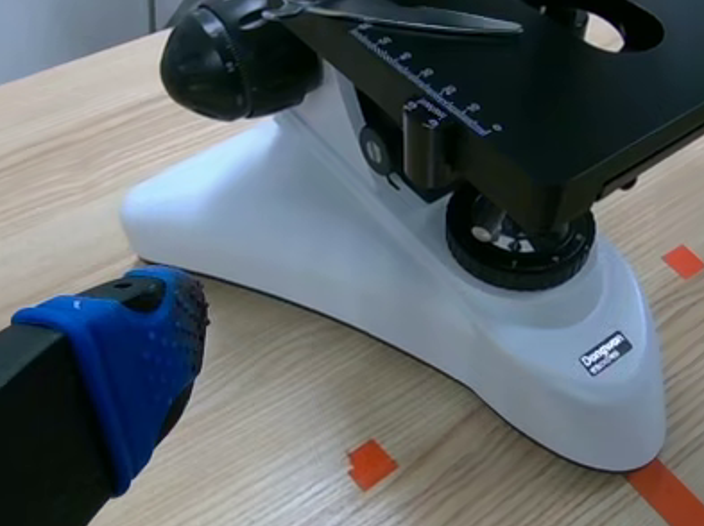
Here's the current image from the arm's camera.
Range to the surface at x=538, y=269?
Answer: About 28.4 cm
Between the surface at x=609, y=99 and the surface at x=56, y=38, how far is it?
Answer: About 133.0 cm
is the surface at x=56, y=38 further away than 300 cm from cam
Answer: Nope
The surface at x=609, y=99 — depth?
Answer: About 19.7 cm
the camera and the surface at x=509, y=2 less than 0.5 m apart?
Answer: Yep
